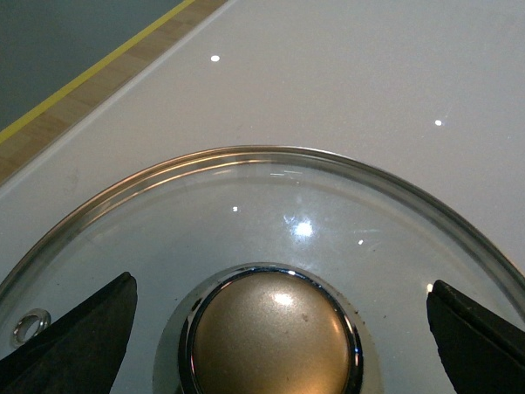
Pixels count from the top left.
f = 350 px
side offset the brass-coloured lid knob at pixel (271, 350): Left 0.4 centimetres.
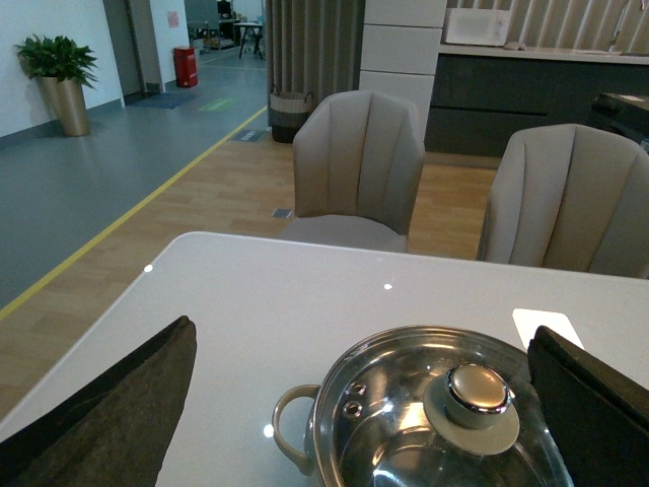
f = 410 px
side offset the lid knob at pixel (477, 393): Right 9.8 centimetres.
